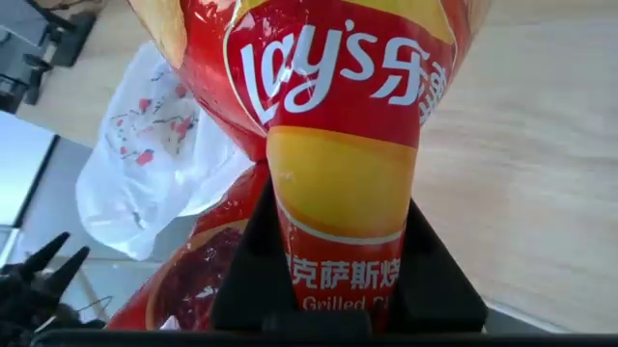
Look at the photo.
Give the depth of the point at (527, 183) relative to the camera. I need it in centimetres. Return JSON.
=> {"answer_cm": 22.9}
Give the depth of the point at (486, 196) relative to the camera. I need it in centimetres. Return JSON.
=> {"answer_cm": 24.0}
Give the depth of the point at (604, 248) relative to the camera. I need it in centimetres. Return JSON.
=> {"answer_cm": 19.7}
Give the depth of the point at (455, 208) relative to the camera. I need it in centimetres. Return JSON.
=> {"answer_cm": 24.9}
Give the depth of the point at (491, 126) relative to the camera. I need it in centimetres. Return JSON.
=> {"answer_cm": 25.3}
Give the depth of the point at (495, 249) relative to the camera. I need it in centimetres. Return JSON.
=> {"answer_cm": 22.7}
